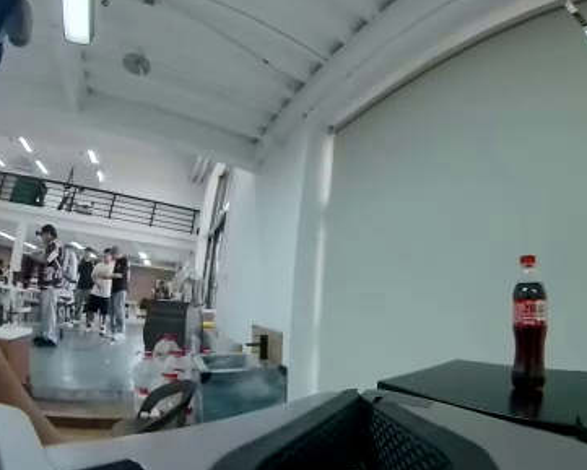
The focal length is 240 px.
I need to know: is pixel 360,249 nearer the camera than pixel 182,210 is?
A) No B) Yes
B
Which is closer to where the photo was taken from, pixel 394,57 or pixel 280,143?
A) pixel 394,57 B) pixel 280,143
A
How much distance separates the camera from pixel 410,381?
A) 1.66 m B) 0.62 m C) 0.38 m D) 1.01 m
C
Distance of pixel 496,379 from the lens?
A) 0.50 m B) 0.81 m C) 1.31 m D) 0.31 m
D
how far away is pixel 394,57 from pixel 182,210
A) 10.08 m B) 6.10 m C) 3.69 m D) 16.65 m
B
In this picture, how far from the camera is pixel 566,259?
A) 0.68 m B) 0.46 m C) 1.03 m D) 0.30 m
B
